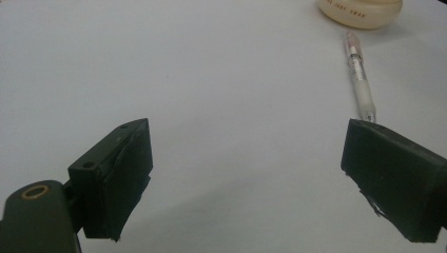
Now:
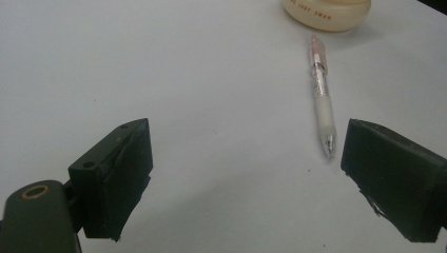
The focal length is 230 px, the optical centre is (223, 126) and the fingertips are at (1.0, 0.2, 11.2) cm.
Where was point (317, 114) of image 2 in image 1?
[356, 97]
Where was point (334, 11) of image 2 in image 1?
[368, 9]
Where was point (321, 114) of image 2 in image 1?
[360, 96]
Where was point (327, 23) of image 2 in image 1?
[361, 21]
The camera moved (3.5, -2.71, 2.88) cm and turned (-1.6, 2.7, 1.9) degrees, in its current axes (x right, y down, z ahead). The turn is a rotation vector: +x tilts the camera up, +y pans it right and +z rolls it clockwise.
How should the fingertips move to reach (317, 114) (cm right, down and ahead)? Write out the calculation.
In image 1: (356, 97)
Lens distortion: small
With the camera's turn undone = (356, 97) rotated by (1.6, -2.7, -1.9) degrees = (341, 87)
Shift in y = 87 - 114 = -27 px
Pixels from centre = 87 - 126 = -39 px
Depth = (focal length * move down - pixels from centre * move ahead) / shift = (230 * (-2.71) - (-39) * 2.88) / (-27) = (-623.3 - (-112.32)) / (-27) = -510.98 / (-27) = 18.9 cm
Right of the camera = (x - centre x) * depth / focal length = (317 - 223) * 18.9 / 230 = 7.7 cm
Down from the camera = (y - centre y) * depth / focal length = (114 - 126) * 18.9 / 230 = -1.0 cm
From the fingertips = (right, down, depth) - fingertips = (7.7, -1.0, 18.9) - (1.0, 0.2, 11.2) = (6.7, -1.2, 7.7) cm
Between the fingers? no
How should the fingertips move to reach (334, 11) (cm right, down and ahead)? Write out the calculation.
In image 1: (368, 9)
Lens distortion: small, but the point shifts too little to triangulate reliably
Depth ≈ 23.6 cm
Right of the camera ≈ 11.5 cm
Down from the camera ≈ -12.0 cm
From the fingertips = (right, down, depth) - fingertips = (11.5, -12.0, 23.6) - (1.0, 0.2, 11.2) = (10.5, -12.2, 12.4) cm
Between the fingers? no
